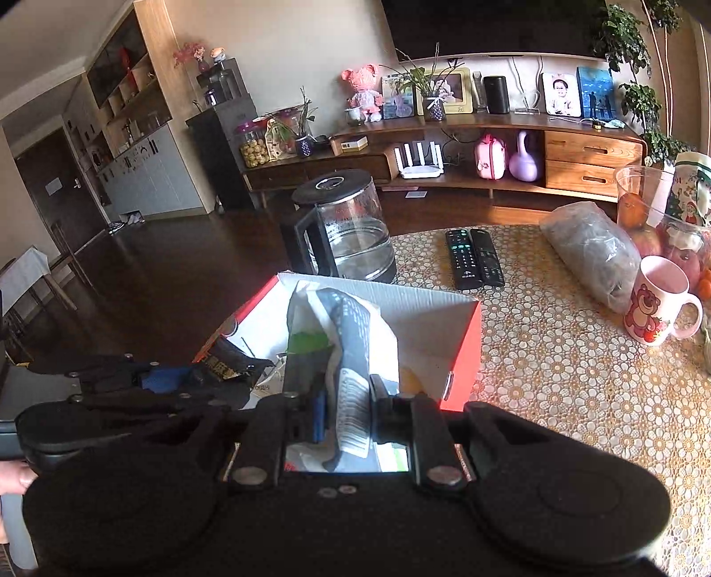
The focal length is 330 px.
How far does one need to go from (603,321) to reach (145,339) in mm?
1960

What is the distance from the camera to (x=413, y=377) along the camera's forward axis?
348mm

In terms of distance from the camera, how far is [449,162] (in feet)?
5.783

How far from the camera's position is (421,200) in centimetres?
184.6

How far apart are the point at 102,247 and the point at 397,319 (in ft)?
15.470

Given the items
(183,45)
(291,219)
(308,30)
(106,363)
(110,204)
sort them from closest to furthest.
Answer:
(106,363) < (291,219) < (308,30) < (183,45) < (110,204)

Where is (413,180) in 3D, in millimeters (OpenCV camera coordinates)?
(359, -687, 1741)

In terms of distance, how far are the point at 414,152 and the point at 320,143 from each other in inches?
26.13

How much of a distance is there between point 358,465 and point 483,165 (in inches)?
65.78

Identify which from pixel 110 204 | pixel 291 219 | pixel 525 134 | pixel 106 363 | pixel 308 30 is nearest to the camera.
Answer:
pixel 106 363

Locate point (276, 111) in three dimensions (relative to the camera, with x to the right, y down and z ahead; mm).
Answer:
(-508, -1345, 2001)

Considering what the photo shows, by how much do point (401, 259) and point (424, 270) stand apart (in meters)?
0.060

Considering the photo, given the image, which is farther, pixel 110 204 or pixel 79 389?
pixel 110 204

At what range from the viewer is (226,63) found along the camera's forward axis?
1908 mm

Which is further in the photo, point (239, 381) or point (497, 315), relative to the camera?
point (497, 315)

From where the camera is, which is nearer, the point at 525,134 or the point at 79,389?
the point at 79,389

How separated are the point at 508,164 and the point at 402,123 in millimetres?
618

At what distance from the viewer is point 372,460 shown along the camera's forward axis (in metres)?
0.106

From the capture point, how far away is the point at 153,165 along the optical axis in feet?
9.033

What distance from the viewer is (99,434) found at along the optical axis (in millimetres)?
101

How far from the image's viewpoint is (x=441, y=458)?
0.205 ft

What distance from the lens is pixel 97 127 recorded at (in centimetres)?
291.6

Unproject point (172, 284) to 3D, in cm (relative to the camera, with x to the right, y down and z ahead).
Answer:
(-119.2, -12.9, 201.2)
